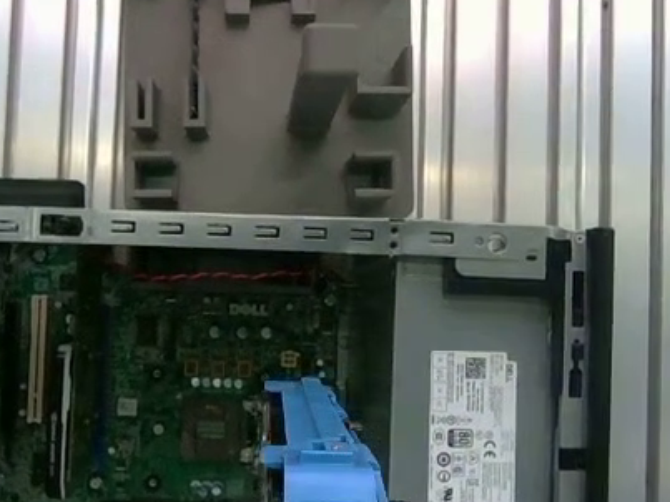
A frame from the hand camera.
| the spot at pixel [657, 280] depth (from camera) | 20.2 inches |
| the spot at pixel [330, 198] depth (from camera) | 18.8 inches |
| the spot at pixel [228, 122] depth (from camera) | 18.6 inches |
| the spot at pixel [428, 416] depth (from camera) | 12.6 inches |
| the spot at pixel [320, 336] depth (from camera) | 18.0 inches |
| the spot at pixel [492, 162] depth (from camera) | 19.9 inches |
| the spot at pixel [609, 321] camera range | 12.7 inches |
